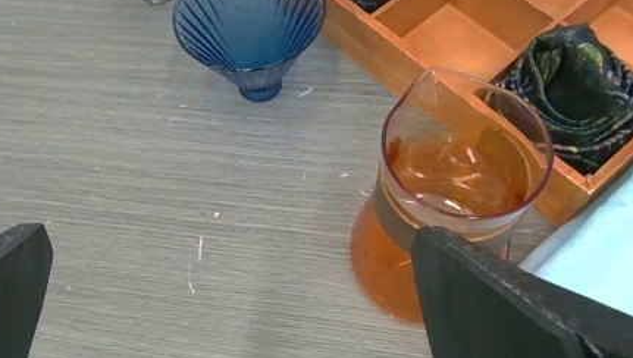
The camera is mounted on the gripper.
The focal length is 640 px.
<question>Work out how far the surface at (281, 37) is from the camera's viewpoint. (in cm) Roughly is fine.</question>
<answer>Around 43 cm.</answer>
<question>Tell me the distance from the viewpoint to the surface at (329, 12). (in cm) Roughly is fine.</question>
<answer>Estimated at 45 cm.</answer>
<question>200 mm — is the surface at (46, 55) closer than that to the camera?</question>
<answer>Nope.</answer>
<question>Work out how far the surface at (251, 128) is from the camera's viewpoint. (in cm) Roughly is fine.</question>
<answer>I'd say 44 cm.</answer>
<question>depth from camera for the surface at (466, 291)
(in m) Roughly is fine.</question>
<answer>I'd estimate 0.12 m.</answer>
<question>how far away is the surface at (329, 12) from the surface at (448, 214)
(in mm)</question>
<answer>roughly 223 mm</answer>
